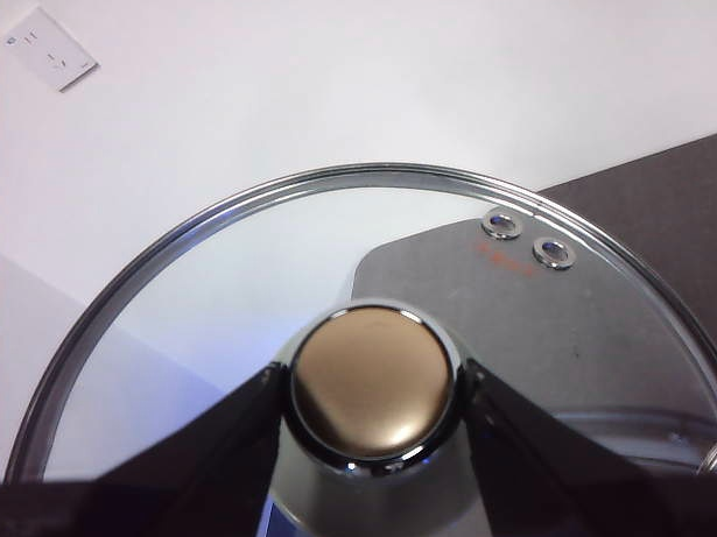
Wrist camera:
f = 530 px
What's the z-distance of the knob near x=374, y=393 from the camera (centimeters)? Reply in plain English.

The estimated depth of the knob near x=374, y=393 from the camera is 11.8cm.

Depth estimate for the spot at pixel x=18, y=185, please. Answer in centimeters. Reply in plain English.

From the viewpoint of this photo, the spot at pixel x=18, y=185 is 84.5cm away.

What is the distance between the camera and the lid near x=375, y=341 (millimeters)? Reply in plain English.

In camera coordinates, the lid near x=375, y=341 has a depth of 123mm.

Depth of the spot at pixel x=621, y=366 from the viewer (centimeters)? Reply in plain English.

In camera coordinates, the spot at pixel x=621, y=366 has a depth of 19.9cm.

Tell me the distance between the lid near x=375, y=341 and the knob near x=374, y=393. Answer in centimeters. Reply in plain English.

The direct distance between the lid near x=375, y=341 and the knob near x=374, y=393 works out to 1.2cm.

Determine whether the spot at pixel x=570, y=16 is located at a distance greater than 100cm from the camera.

no

